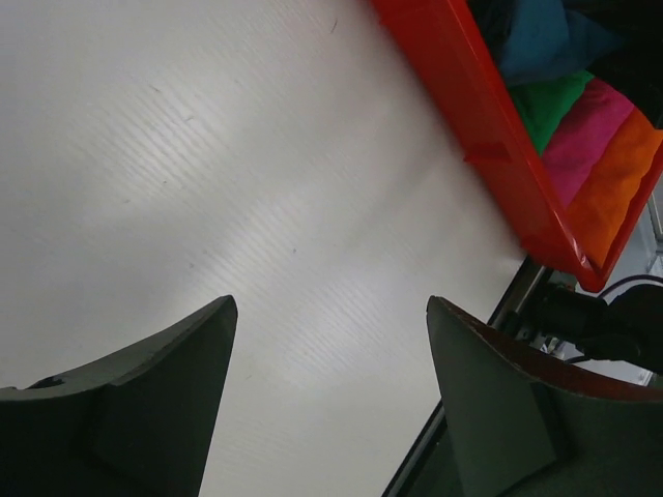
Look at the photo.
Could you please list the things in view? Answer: A pale tabletop, a red bin, blue, green, pink, orange and black fabric items, two dark gripper jaws, and some dark equipment with a cable.
The point @ (596, 129) or the point @ (207, 155), farther from camera? Answer: the point @ (596, 129)
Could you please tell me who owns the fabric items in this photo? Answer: Sorry, the photo can't show that.
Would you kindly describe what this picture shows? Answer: A gripper's two dark jaws are held over a pale tabletop, with a red bin of colourful fabric items at the upper right.
